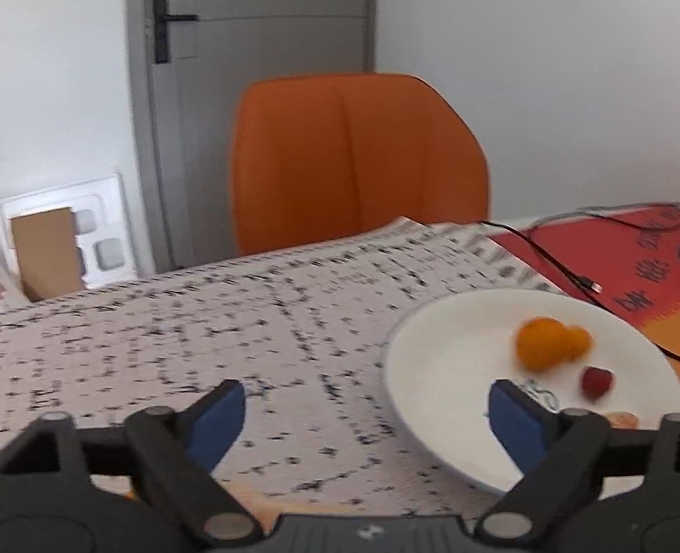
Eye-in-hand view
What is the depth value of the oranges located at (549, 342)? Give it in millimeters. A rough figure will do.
309mm
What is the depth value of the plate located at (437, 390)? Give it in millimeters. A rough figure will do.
308mm
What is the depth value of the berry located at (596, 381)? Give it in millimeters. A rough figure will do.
291mm
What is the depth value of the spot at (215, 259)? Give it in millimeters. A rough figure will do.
1762mm
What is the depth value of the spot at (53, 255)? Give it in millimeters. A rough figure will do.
1439mm
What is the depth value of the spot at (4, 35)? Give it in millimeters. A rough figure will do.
1110mm
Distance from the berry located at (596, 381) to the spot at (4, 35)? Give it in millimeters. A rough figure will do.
1752mm
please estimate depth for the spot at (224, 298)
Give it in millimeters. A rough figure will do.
429mm
